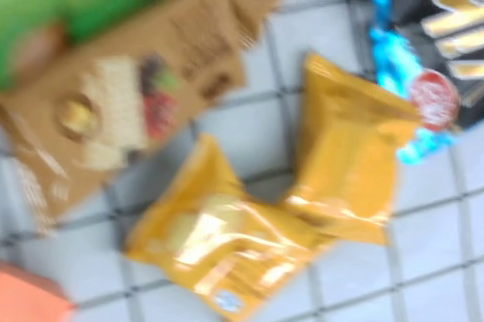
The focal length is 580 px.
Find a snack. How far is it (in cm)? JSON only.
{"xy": [358, 123], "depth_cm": 28.3}
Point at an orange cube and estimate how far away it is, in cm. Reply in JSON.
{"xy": [17, 311], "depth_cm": 24.6}
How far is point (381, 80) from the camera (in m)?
0.32
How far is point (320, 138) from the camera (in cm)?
28.5
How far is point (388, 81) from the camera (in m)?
0.32
